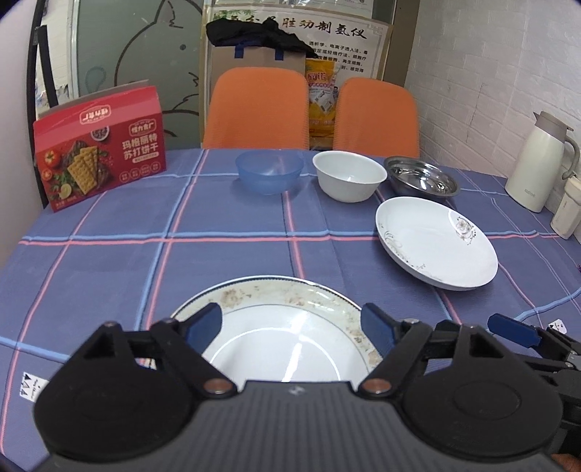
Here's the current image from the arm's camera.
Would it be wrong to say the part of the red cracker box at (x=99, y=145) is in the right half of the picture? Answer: yes
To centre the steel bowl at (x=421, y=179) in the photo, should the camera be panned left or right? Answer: right
